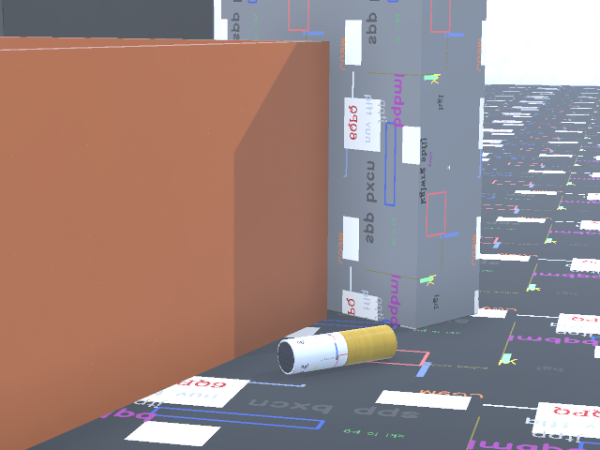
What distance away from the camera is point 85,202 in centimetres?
57.6

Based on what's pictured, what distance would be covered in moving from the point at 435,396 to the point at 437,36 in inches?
8.94

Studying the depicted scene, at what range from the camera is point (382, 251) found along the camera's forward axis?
780mm

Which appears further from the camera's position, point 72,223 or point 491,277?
point 491,277

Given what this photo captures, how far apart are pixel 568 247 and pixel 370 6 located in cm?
36.9

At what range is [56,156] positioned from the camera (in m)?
0.555

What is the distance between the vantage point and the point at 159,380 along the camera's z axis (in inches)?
25.18

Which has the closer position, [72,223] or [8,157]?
[8,157]

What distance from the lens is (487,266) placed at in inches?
38.06

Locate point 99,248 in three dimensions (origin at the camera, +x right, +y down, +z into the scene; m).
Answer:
(-0.091, 0.011, 0.588)

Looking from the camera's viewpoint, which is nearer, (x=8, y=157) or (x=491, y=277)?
(x=8, y=157)

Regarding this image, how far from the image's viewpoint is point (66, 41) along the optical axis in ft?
2.786

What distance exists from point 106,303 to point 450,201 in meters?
0.261

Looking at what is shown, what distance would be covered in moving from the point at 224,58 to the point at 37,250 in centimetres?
17.1

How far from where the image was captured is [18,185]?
535 mm

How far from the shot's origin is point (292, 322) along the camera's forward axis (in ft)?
2.485

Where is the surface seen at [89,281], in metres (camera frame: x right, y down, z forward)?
(-0.095, 0.026, 0.583)
